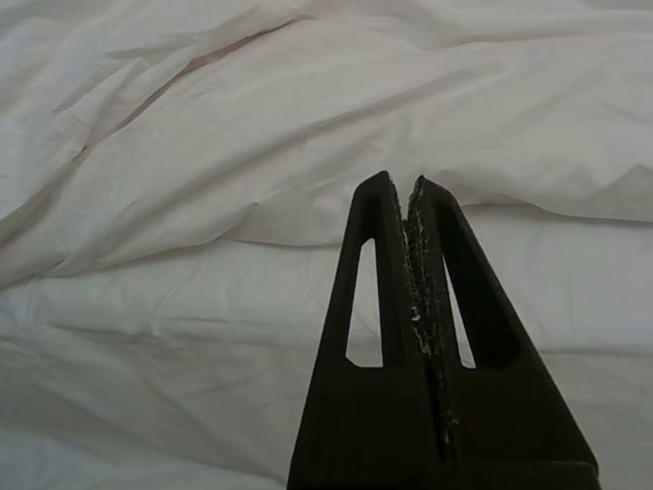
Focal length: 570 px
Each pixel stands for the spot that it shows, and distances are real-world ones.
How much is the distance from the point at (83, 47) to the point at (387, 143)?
Approximately 241 mm.

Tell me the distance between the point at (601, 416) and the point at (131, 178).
Approximately 369 mm.

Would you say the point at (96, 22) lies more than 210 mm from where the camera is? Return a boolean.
True

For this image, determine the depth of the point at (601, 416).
Approximately 395 mm.

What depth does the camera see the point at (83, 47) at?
Approximately 434 mm.

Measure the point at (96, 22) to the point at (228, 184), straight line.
Approximately 179 mm.

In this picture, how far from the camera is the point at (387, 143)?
Approximately 390 mm.

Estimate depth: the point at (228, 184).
Approximately 396 mm.

